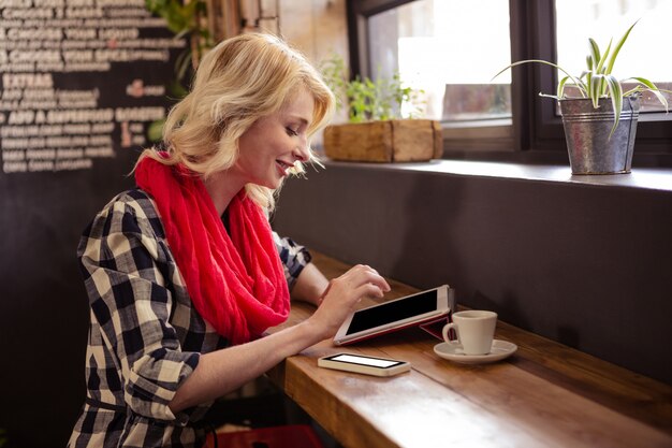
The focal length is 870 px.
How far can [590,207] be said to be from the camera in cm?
151

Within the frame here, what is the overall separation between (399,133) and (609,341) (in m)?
1.18

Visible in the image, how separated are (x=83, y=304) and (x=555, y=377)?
8.61 ft

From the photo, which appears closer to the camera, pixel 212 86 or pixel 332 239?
pixel 212 86

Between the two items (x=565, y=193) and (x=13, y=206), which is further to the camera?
(x=13, y=206)

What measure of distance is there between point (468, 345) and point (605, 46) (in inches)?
36.6

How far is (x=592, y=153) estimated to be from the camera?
170cm

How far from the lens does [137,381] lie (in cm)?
150

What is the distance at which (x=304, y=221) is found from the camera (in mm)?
2994

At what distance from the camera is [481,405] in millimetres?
1301

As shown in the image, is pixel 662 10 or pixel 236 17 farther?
pixel 236 17

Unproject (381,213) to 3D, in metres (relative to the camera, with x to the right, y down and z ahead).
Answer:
(0.12, -0.03, 2.37)

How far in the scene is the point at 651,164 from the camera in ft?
6.15

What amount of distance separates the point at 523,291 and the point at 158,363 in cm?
72

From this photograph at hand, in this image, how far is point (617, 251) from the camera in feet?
4.77

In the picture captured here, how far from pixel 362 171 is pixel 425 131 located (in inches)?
9.6

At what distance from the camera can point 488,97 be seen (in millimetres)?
2674

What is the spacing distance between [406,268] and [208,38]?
180 cm

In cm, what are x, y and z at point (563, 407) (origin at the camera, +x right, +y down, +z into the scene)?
(33, 27, 127)

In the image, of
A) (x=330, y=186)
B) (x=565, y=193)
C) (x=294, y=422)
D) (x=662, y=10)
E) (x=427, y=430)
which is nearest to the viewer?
(x=427, y=430)

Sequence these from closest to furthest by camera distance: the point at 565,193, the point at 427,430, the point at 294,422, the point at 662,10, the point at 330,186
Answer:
1. the point at 427,430
2. the point at 565,193
3. the point at 662,10
4. the point at 330,186
5. the point at 294,422

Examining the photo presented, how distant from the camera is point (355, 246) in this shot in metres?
2.56

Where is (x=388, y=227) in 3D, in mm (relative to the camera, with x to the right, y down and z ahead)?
(139, 9, 2328)
